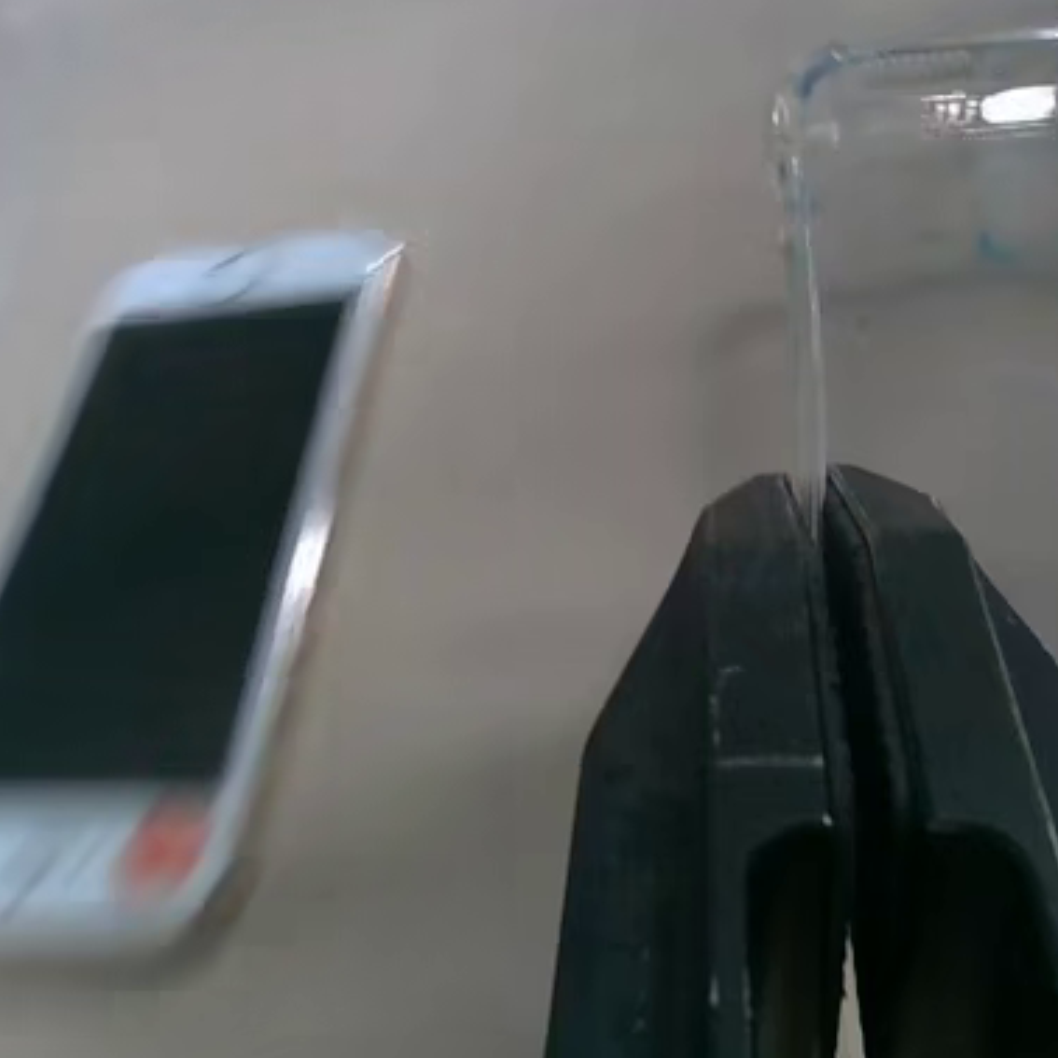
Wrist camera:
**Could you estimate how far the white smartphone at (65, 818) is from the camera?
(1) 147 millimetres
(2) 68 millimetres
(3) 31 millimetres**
(1) 147 millimetres

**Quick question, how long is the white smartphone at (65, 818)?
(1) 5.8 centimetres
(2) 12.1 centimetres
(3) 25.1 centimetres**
(2) 12.1 centimetres

